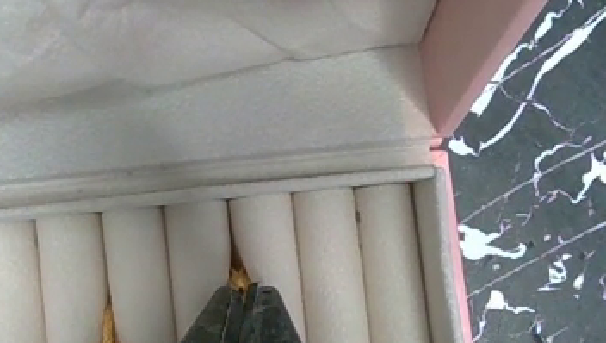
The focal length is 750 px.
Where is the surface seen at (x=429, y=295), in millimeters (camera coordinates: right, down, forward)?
(26, 26, 154)

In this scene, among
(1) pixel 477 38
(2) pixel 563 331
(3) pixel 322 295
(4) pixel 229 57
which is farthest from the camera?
(2) pixel 563 331

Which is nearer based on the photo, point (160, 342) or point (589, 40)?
point (160, 342)

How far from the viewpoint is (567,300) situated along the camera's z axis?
0.23 meters

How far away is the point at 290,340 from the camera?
10.9cm

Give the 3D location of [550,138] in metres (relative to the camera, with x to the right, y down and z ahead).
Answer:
(0.075, -0.010, 0.229)

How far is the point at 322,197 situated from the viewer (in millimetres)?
156

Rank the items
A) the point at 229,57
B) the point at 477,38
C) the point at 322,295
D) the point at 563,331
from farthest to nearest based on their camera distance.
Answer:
1. the point at 563,331
2. the point at 322,295
3. the point at 229,57
4. the point at 477,38

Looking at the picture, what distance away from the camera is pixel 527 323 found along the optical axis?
0.23m

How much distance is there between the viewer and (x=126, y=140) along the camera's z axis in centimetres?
14.3

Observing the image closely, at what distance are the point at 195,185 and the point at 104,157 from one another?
0.02 meters

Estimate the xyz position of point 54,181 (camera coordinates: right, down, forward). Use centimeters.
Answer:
(-4.8, 0.2, 14.3)

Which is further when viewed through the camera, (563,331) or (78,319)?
(563,331)

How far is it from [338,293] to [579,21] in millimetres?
130

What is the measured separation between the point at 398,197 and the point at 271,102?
0.03m

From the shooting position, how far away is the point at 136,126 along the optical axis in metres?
0.14

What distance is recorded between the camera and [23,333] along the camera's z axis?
0.497 ft

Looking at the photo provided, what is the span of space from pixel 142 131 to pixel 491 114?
0.12m

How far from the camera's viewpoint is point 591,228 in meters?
0.23

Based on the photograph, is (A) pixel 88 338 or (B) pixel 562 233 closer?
(A) pixel 88 338

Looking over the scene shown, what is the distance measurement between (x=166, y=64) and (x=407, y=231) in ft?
0.20

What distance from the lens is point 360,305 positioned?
6.13 inches
